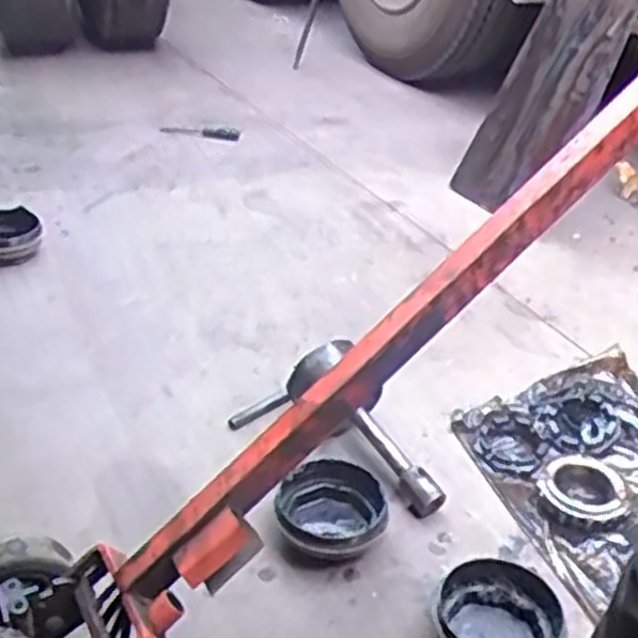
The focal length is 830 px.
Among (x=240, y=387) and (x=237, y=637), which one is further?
(x=240, y=387)

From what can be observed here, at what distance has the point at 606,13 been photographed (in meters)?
1.874

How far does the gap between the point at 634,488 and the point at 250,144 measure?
1519 millimetres

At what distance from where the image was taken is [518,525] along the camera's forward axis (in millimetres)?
1251

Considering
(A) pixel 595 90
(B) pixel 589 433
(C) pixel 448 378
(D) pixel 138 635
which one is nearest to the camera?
(D) pixel 138 635

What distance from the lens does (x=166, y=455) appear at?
1.337m

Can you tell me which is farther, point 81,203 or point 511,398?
point 81,203

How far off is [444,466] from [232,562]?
540mm

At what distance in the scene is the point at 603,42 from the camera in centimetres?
188.6

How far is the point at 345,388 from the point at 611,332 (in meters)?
0.974

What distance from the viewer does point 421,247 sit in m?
1.990

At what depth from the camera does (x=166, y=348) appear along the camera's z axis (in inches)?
62.40

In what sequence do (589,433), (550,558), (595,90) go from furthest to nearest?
1. (595,90)
2. (589,433)
3. (550,558)

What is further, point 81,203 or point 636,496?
point 81,203

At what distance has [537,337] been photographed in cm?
166.3

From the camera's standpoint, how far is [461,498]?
1.289 meters

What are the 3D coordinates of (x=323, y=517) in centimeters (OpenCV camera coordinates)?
(0.6, 29.9, 124.7)

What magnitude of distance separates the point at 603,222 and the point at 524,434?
36.35 inches

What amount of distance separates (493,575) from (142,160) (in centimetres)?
154.1

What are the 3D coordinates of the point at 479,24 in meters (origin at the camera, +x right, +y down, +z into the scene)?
(0.493, -0.907, 2.546)

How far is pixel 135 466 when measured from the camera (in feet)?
4.319

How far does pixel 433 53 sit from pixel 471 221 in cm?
83.2

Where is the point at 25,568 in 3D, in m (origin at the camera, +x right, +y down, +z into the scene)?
(-0.336, 0.285, 0.944)
